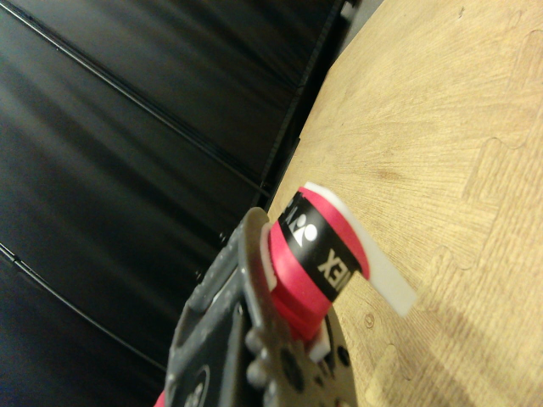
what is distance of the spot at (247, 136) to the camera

626 mm

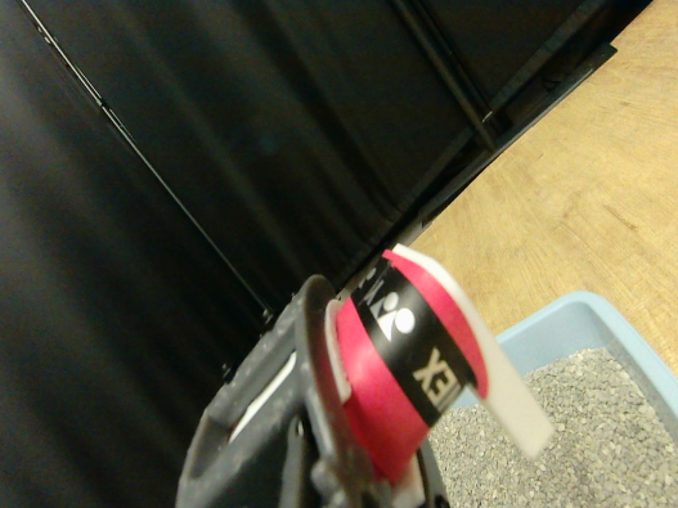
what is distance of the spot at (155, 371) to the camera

606 mm

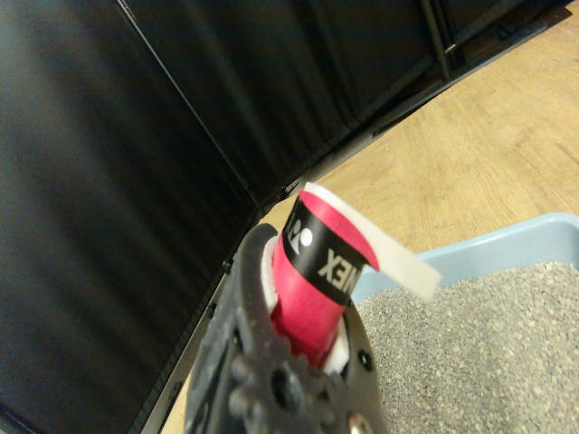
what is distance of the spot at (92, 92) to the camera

509 mm

